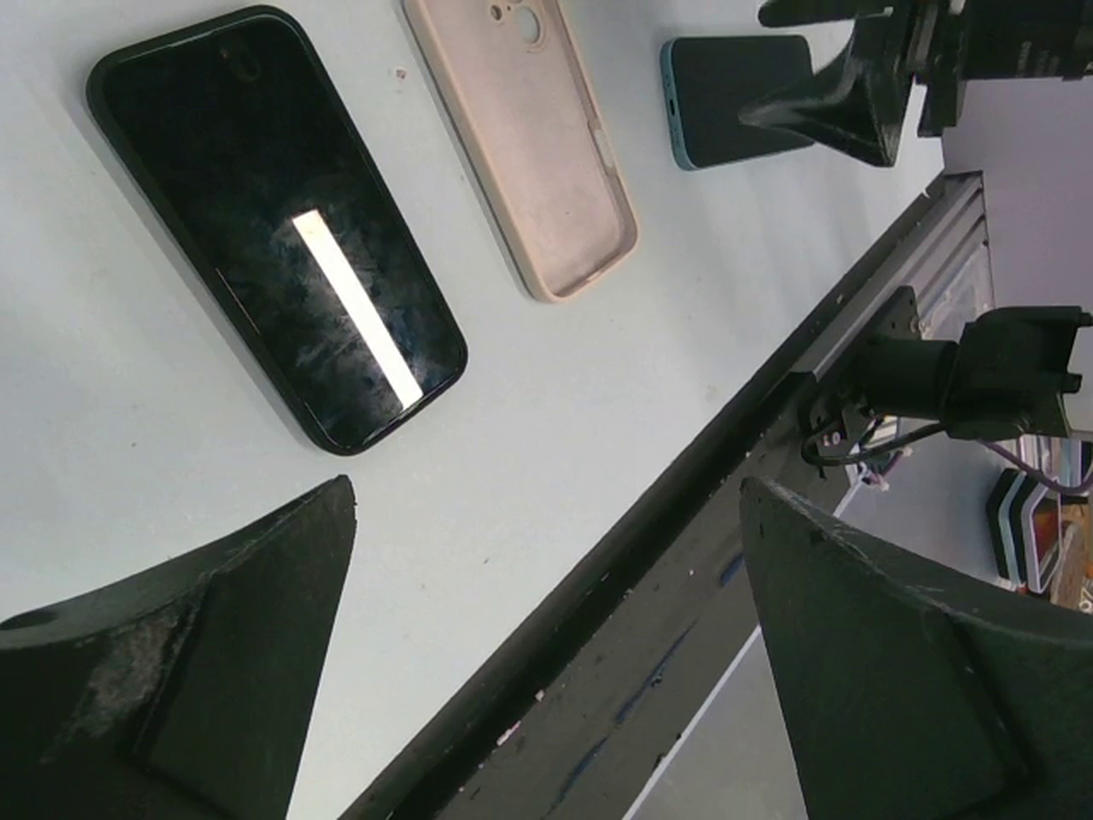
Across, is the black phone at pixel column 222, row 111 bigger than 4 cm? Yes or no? yes
